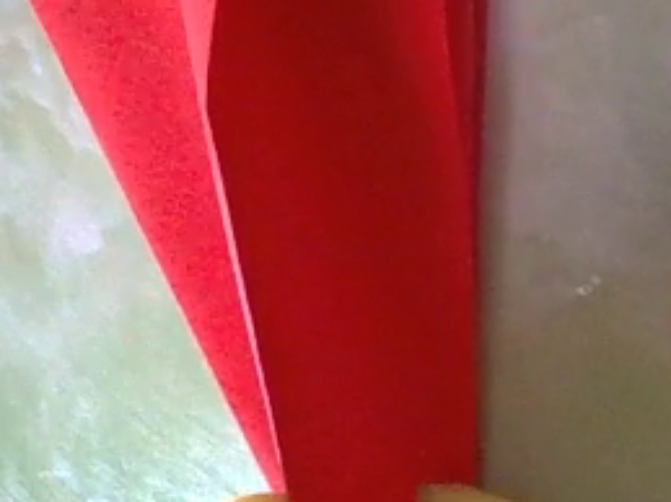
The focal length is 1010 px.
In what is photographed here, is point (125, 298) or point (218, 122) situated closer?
point (218, 122)

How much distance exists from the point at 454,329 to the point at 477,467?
1.4 centimetres

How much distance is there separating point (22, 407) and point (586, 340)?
0.377 ft

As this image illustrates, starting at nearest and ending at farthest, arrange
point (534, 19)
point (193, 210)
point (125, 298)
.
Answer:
point (534, 19) < point (193, 210) < point (125, 298)

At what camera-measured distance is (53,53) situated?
0.131 meters

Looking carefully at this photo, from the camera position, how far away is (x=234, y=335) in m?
0.115

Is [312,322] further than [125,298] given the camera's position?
No

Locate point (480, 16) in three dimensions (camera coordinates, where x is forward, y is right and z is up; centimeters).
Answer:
(7.9, 1.2, 1.9)

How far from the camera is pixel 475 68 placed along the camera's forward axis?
80 mm

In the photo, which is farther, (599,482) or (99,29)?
(99,29)

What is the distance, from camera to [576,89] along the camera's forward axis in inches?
2.95

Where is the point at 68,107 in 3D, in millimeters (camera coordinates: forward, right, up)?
(132, -35, 19)

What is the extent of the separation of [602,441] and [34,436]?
0.112m

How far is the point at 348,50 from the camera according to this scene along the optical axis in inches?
3.33

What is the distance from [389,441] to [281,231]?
0.85 inches

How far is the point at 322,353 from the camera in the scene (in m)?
0.095

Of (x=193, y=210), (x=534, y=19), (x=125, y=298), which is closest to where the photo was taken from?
(x=534, y=19)

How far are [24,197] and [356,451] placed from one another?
0.076m

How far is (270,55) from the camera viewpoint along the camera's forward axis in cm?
8.9

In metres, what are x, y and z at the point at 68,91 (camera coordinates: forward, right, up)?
(0.131, -0.035, 0.021)

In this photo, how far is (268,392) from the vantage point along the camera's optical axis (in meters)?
0.099

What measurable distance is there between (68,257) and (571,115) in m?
0.088

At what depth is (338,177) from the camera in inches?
3.50
